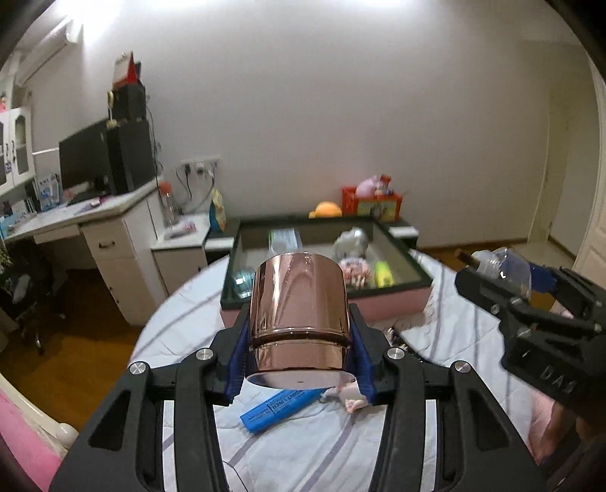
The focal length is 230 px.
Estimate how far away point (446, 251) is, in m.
1.749
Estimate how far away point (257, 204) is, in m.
1.387
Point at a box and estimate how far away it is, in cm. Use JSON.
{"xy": [407, 298], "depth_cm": 27.9}
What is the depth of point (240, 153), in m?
1.222
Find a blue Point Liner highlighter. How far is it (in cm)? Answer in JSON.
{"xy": [287, 402], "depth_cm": 18.6}
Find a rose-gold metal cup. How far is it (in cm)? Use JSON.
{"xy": [299, 313], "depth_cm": 8.2}
